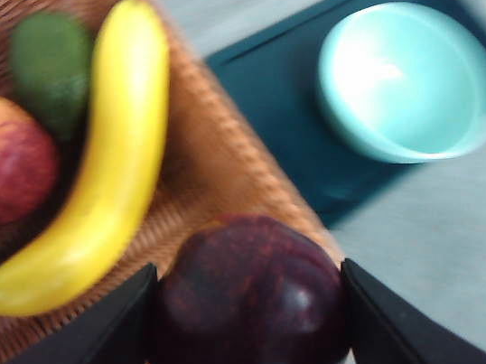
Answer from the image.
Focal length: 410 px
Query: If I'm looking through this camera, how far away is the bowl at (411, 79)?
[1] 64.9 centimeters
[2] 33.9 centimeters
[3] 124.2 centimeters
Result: 2
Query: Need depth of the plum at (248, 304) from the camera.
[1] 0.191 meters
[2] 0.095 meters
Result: 2
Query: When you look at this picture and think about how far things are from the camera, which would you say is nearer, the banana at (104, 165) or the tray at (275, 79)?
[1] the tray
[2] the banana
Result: 2
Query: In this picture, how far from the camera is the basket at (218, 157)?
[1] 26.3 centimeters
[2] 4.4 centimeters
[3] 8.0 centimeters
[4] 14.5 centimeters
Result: 1
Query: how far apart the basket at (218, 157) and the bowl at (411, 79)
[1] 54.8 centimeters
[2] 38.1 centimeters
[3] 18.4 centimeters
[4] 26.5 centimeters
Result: 3
